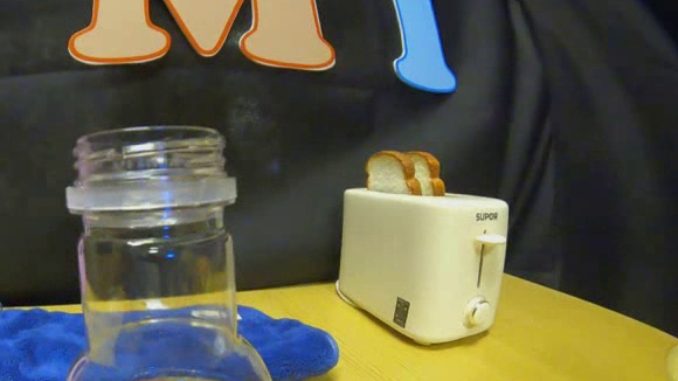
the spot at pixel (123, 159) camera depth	0.076 m.
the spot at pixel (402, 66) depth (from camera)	0.705 m.
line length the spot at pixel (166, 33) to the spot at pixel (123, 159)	0.481 m.
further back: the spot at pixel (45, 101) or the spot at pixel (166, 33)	The spot at pixel (166, 33).
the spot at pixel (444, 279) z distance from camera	0.394 m.
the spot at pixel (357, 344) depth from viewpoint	0.388 m.
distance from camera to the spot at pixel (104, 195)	0.073 m.
